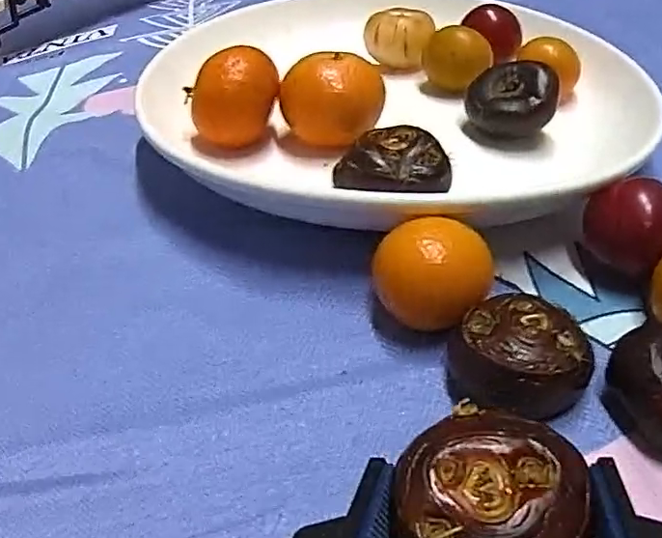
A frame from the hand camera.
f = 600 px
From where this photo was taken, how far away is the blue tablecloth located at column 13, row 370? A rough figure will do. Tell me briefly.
Around 19 centimeters.
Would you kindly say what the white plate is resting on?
The white plate is resting on a blue patterned cloth.
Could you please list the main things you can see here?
Orange fruits, dark brown chestnut-like items, small red and yellow round fruits, a pale peeled-looking item, a plate, a patterned cloth and gripper jaws.
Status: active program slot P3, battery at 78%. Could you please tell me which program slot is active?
The active program slot is P3.
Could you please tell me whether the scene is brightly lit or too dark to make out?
The scene is brightly lit and easy to make out.
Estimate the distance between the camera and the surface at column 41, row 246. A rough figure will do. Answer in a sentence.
The depth is 24 centimeters.
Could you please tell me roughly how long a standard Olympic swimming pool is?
50 metres.
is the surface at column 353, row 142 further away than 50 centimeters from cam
no
